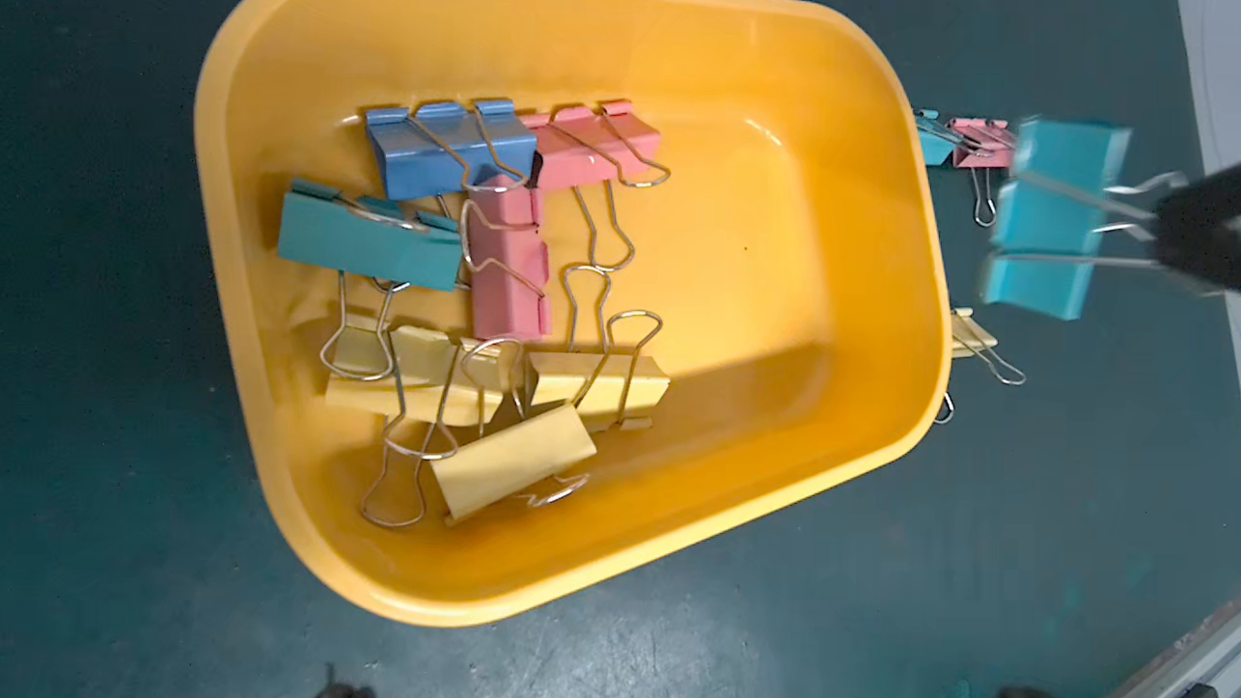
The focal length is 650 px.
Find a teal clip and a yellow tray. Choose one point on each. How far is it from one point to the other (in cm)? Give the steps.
Teal clip: pixel (350, 234), depth ~ 19.0 cm
Yellow tray: pixel (787, 273), depth ~ 29.9 cm
Offset across the image ~ 14.5 cm
Depth offset = 29.9 - 19.0 = 10.9 cm
Straight-line distance = sqrt(offset across the image**2 + depth offset**2) = sqrt(14.5**2 + 10.9**2) = 18.1 cm
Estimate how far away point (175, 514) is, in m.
0.182
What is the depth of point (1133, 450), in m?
0.448
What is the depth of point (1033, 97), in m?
0.416
